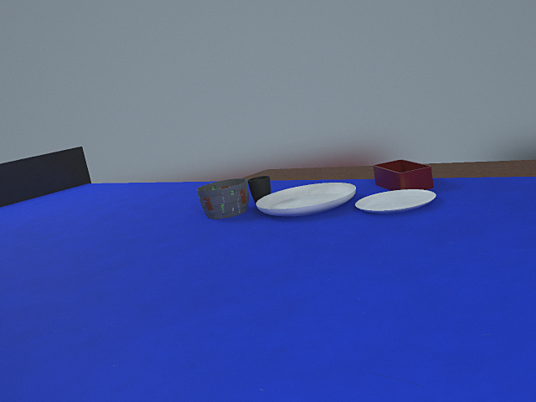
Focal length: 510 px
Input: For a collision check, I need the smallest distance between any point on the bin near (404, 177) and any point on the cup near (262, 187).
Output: 21.9 cm.
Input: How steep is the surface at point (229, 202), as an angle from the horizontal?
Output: 82°.
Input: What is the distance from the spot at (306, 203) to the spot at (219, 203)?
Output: 17.3 cm.
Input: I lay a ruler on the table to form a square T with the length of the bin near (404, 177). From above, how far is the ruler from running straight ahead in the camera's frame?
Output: 80°.
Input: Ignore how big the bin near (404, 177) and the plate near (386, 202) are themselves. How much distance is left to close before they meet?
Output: 0.5 cm.
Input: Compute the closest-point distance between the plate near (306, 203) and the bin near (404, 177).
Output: 6.9 cm.
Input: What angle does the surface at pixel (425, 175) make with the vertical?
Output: 0°.
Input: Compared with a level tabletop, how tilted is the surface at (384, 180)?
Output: 90°.
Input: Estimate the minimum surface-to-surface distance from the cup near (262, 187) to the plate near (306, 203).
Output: 1.2 cm.
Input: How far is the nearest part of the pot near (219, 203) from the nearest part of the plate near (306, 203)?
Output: 2.9 cm.
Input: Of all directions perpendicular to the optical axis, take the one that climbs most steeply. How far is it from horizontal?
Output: 78°.
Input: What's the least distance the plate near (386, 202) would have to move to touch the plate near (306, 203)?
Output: 1.7 cm.
